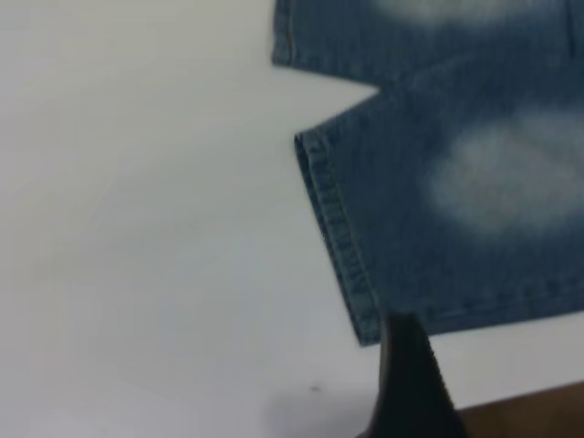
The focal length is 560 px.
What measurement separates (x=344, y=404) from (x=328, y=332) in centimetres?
5.2

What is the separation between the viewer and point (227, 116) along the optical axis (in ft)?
1.585

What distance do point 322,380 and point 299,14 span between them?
0.306 m

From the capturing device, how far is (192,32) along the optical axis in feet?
1.651

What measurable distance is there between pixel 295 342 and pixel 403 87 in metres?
0.226

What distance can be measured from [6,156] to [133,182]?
0.383ft

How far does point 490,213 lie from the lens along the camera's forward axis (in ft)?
1.426

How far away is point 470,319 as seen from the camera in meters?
0.412

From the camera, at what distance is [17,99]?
0.500m

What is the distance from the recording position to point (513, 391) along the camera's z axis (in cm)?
39.6

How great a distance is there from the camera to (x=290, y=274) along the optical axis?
0.437m

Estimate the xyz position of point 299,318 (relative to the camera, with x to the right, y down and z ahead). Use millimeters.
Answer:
(1, 70, 425)

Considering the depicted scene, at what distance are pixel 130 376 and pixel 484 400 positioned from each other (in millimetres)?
256

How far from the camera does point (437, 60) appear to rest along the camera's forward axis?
1.524ft

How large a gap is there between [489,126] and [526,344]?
17.1 centimetres

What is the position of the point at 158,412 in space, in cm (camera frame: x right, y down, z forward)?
(-10.1, 13.5, 40.7)

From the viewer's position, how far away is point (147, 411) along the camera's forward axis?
408mm

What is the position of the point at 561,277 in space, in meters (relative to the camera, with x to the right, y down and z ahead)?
(0.194, 0.039, 0.416)
